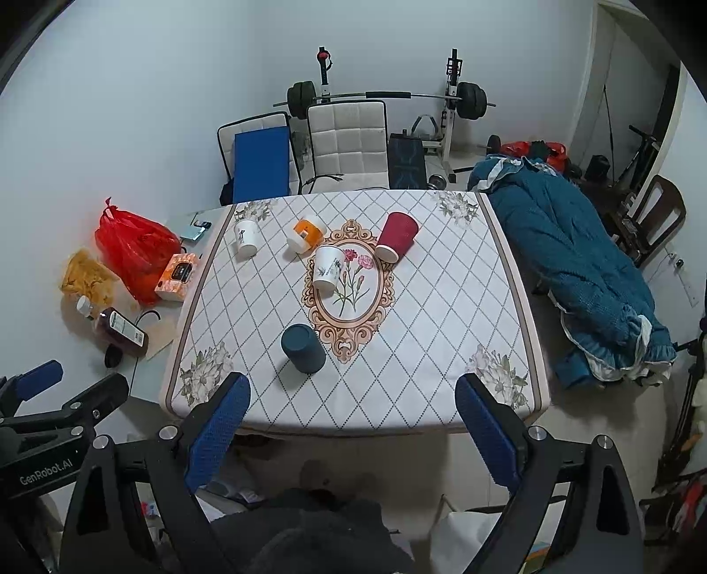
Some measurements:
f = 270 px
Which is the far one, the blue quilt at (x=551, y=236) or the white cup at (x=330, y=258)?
The farther one is the blue quilt.
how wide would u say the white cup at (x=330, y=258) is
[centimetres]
6.3 cm or so.
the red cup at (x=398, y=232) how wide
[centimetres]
That'd be about 8.0 cm.
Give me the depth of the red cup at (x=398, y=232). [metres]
0.633 m from the camera.
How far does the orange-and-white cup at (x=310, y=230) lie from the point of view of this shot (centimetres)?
The camera is 66.5 cm from the orange-and-white cup at (x=310, y=230).
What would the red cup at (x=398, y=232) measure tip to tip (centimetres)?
It comes to about 13.1 cm.
